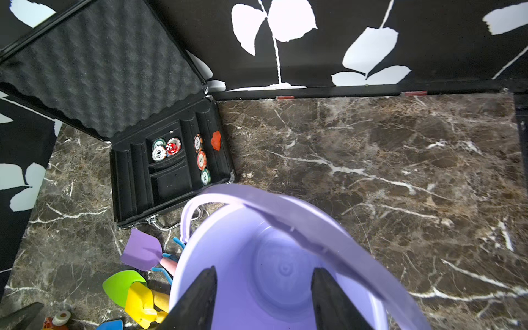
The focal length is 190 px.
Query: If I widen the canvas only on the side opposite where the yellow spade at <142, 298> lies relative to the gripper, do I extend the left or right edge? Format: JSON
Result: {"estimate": "right"}
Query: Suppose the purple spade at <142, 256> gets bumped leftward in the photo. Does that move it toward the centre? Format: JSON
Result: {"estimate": "no"}
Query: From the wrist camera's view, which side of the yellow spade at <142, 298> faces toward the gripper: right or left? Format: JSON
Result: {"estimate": "right"}
